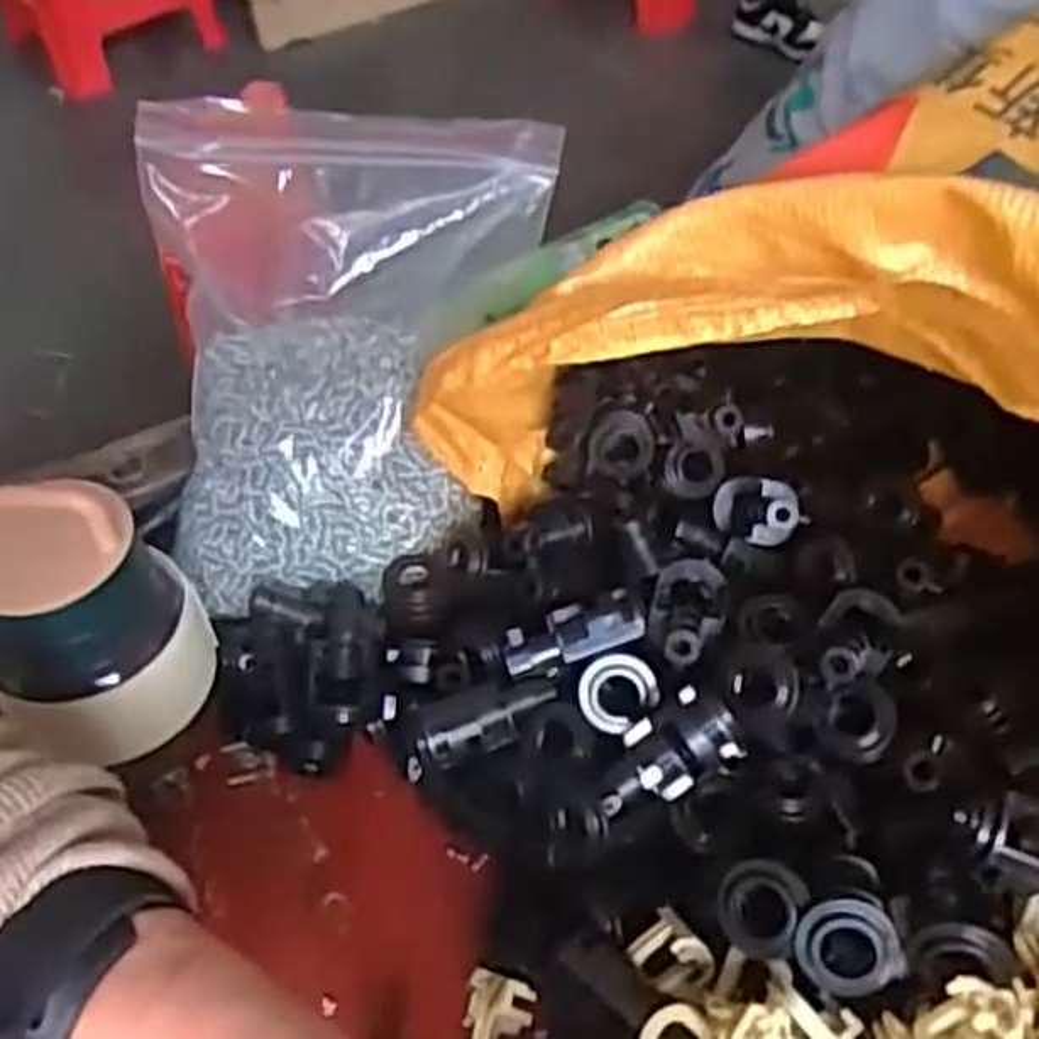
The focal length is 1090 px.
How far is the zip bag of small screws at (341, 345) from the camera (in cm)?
42.9
